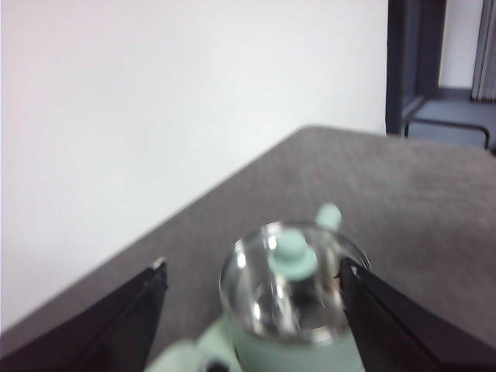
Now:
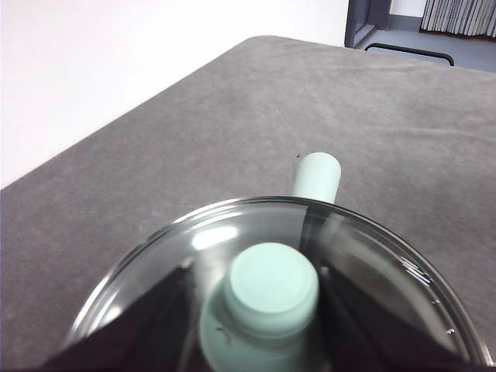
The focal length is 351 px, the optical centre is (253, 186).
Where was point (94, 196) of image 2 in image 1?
[202, 234]
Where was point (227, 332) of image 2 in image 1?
[277, 256]
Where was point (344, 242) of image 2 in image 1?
[326, 239]
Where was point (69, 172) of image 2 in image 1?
[185, 220]
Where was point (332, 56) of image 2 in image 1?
[360, 141]
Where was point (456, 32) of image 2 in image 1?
out of view
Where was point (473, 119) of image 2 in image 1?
[460, 185]
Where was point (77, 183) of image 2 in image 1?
[191, 227]
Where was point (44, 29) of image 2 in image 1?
[178, 138]
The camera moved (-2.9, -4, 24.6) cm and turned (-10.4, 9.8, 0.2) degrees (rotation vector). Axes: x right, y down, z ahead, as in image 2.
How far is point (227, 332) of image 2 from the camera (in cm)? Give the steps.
In image 1: (277, 256)
Lens distortion: small
Corrected for the turn = (277, 256) rotated by (10.4, -9.8, -0.2) degrees = (217, 191)
Disparity in y = 191 - 332 = -141 px
Pixels from centre = 191 - 186 = 5 px
Depth = (focal length * move down - pixels from centre * move ahead) / disparity = (351 * (-4) - 5 * 24.6) / (-141) = (-1404 - 123) / (-141) = -1527 / (-141) = 10.8 cm
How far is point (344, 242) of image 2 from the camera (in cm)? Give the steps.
In image 1: (326, 239)
Lens distortion: small
Corrected for the turn = (326, 239) rotated by (10.4, -9.8, -0.2) degrees = (264, 174)
Disparity in x = 264 - 344 = -80 px
Pixels from centre = 264 - 253 = 11 px
Depth = (focal length * move right - pixels from centre * move ahead) / disparity = (351 * (-2.9) - 11 * 24.6) / (-80) = (-1017.9 - 270.6) / (-80) = -1288.5 / (-80) = 16.1 cm
